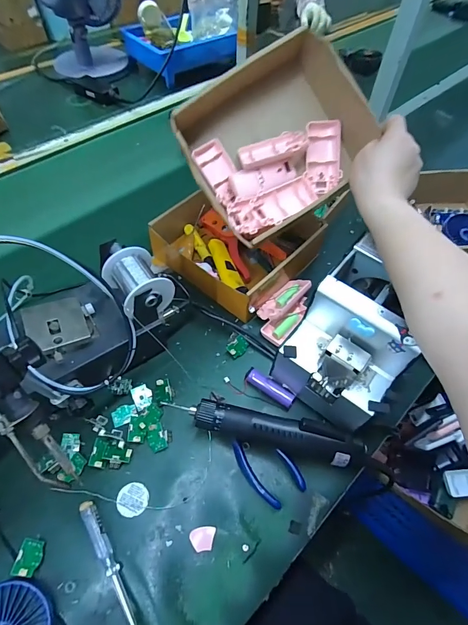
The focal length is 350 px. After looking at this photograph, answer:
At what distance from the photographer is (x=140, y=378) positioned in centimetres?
47.4

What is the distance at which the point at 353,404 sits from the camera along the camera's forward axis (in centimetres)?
38.0

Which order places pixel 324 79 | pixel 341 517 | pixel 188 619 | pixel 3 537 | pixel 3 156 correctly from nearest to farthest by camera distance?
pixel 188 619 < pixel 3 537 < pixel 324 79 < pixel 3 156 < pixel 341 517

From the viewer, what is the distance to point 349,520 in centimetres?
100.3

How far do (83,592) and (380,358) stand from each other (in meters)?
0.394

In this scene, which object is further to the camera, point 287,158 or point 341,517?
point 341,517

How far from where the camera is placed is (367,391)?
38.5cm

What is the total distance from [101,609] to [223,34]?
3.948 ft

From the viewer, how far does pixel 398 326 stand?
354 mm

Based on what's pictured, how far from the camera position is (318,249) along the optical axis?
0.588 meters

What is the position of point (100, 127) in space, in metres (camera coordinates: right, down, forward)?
(-0.317, -0.437, 0.825)

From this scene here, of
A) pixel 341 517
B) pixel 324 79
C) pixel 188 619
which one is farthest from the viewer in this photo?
pixel 341 517

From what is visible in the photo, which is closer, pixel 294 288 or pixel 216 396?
pixel 216 396

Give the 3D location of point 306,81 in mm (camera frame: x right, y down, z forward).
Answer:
(100, -316, 478)

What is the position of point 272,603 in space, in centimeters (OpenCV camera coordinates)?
(5.0, 37.9, 45.5)

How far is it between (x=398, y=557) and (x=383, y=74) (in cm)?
115.6

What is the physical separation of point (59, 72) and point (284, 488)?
1140mm

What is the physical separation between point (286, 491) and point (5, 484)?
0.319 meters

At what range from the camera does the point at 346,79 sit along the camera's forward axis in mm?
432

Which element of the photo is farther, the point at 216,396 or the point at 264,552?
the point at 216,396

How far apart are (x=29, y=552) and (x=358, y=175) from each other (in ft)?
1.768

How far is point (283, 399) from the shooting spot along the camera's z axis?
0.453m

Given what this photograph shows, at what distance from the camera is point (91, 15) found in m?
0.875
